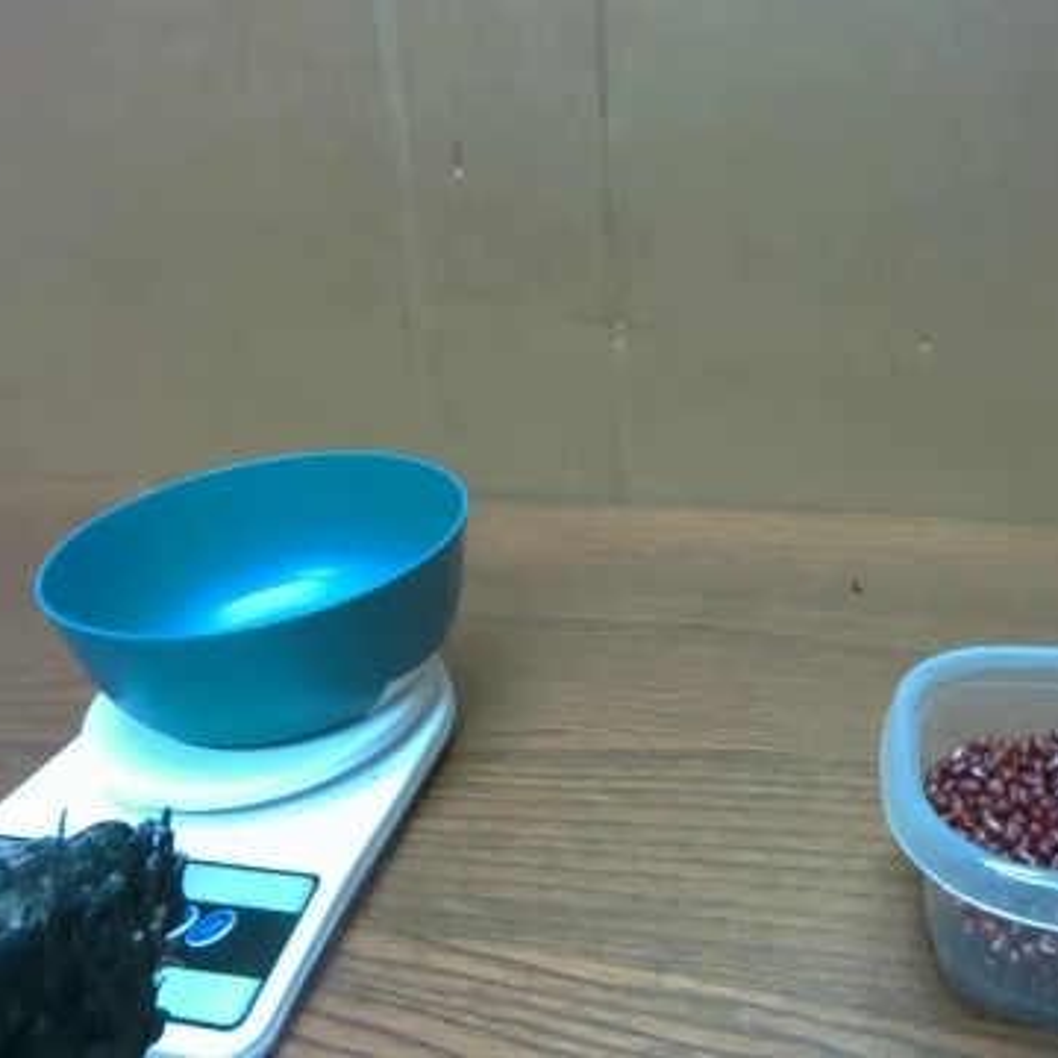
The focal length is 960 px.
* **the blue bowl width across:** 0.139 meters
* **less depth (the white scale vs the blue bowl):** The white scale
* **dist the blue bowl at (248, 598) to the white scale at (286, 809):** 0.133 meters
